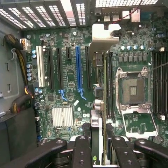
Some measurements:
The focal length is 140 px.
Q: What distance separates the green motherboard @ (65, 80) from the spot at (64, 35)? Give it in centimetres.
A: About 9.7 centimetres, straight-line.
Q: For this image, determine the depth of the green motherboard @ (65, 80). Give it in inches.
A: 12.0 inches from the camera.
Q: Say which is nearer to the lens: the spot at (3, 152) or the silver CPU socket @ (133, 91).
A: Looks like the spot at (3, 152).
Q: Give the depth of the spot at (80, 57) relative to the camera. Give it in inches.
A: Its depth is about 11.7 inches.
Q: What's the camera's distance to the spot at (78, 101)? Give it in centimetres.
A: 30.5 centimetres, roughly.
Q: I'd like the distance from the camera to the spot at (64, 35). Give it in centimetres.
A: Roughly 29.9 centimetres.
